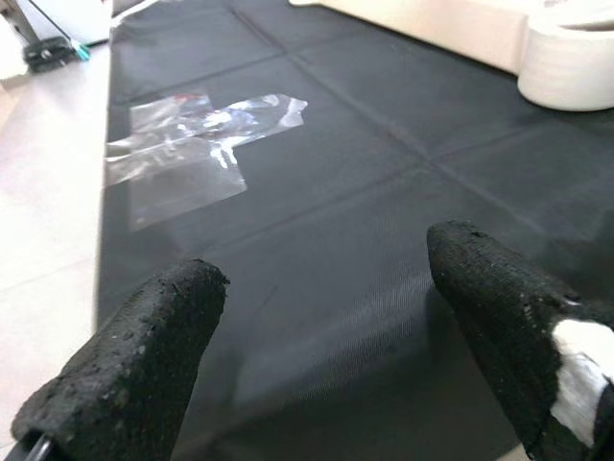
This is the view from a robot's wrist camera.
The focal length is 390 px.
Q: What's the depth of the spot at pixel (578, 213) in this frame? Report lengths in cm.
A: That's 16.0 cm.
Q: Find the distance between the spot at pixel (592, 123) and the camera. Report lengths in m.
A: It's roughly 0.201 m from the lens.
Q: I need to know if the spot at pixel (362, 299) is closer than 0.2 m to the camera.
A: Yes.
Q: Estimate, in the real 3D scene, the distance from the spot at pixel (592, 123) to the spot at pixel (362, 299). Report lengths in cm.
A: I'd say 16.7 cm.
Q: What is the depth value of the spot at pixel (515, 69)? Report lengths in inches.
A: Estimated at 9.5 in.
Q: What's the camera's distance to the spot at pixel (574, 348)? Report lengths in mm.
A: It's roughly 56 mm from the lens.
